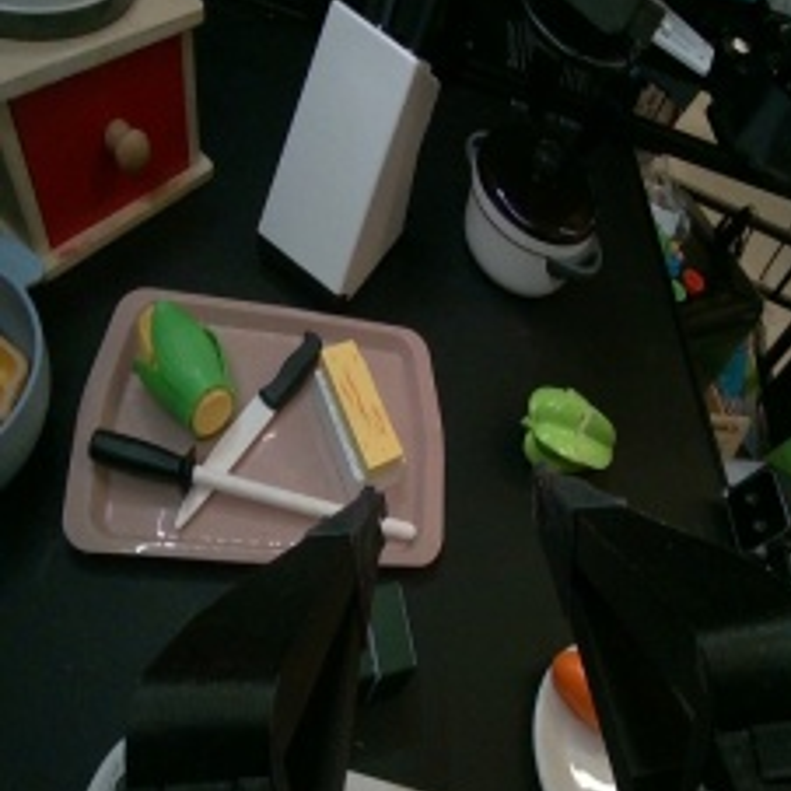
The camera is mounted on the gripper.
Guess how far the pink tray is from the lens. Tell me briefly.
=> Somewhere near 0.334 m.
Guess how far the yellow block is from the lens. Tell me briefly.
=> Somewhere near 0.376 m.
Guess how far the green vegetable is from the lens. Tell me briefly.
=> Somewhere near 0.342 m.
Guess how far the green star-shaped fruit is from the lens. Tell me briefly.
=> Somewhere near 0.415 m.
